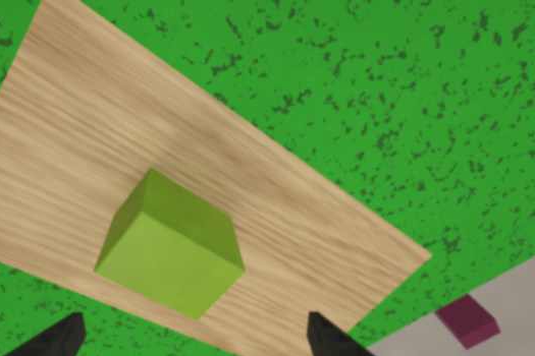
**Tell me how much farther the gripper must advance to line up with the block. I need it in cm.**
7.4 cm

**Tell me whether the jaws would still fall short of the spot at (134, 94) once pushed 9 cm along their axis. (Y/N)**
Y

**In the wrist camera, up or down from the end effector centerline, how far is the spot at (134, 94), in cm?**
7.8 cm up

